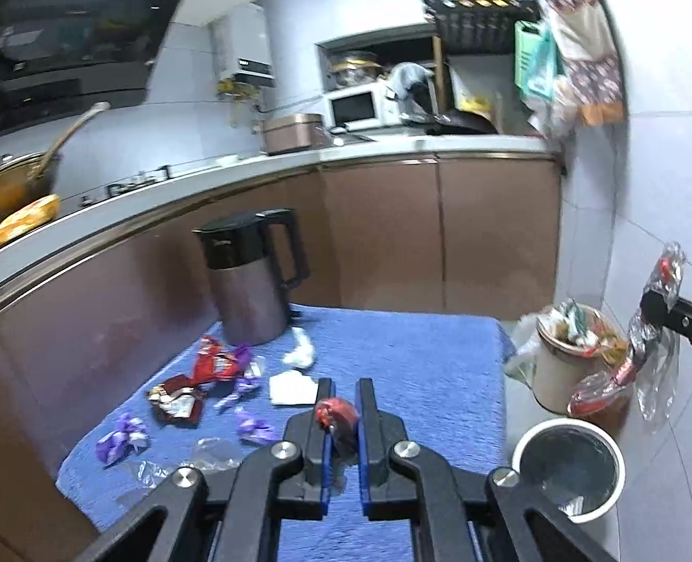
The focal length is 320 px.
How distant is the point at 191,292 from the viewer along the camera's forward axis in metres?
0.65

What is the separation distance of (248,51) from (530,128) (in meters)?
1.47

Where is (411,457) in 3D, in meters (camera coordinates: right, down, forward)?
(0.017, 0.045, 0.072)

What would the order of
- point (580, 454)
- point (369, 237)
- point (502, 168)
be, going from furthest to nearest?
point (369, 237) → point (502, 168) → point (580, 454)

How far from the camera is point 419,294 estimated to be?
1.29 m

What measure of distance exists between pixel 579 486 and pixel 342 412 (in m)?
0.75

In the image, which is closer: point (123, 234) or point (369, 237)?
point (123, 234)

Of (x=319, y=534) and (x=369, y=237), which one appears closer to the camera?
(x=319, y=534)

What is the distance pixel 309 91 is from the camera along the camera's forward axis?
1.61 meters

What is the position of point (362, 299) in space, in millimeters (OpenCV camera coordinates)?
(73, 80, 1402)

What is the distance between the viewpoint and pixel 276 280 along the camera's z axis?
0.61 metres

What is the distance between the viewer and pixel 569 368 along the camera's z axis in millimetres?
719

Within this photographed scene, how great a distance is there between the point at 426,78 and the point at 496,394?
1.39 meters

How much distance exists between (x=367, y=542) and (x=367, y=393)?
23.9 cm

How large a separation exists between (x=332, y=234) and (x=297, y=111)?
2.962ft

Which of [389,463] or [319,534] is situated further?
[319,534]

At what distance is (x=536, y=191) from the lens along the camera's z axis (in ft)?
3.15

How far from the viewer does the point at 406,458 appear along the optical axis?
0.07m

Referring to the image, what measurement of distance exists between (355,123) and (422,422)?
1.58m

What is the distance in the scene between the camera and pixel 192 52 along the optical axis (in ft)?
3.74

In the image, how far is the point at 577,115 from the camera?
61.0 centimetres

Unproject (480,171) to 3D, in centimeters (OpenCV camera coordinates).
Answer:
(47.1, -38.9, 101.2)

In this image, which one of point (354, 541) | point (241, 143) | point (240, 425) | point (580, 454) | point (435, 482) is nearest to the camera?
point (435, 482)
